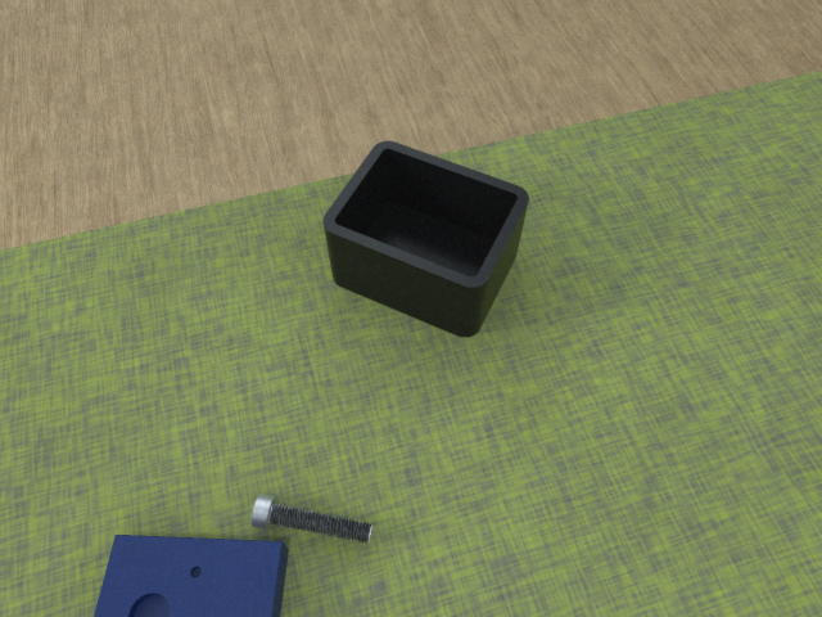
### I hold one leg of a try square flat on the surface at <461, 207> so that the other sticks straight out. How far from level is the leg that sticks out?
0 deg

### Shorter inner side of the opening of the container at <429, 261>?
6.0 cm

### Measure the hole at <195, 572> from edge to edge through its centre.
0.5 cm

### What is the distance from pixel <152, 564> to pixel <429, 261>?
18.7 cm

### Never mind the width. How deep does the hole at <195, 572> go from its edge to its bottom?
0.3 cm

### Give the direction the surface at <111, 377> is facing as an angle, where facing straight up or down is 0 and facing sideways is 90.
0 deg

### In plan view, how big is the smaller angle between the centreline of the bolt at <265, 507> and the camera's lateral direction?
11 deg

